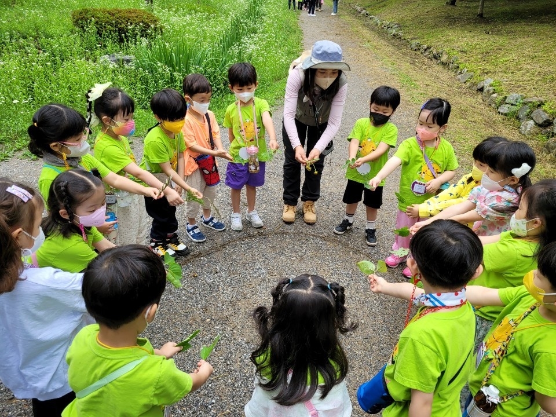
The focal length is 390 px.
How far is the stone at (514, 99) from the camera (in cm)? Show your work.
Edges: (505, 99), (522, 99)
Real size ≈ 33.9 cm
Size in the image = 522 - 505 = 17 px
Depth = focal length · real size / size in the image = 390 · 33.9 / 17 = 777.7 cm
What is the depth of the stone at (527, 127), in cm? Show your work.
Edges: (532, 119), (522, 134)
Real size ≈ 32.5 cm
Size in the image = √((532 - 522)² + (134 - 119)²) = 18 px
Depth = focal length · real size / size in the image = 390 · 32.5 / 18 = 704.2 cm
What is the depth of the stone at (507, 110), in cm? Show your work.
Edges: (498, 108), (516, 111)
Real size ≈ 38.2 cm
Size in the image = √((516 - 498)² + (111 - 108)²) = 18 px
Depth = focal length · real size / size in the image = 390 · 38.2 / 18 = 827.7 cm
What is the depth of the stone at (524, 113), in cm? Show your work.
Edges: (526, 104), (520, 121)
Real size ≈ 34.8 cm
Size in the image = √((526 - 520)² + (121 - 104)²) = 18 px
Depth = focal length · real size / size in the image = 390 · 34.8 / 18 = 754.0 cm
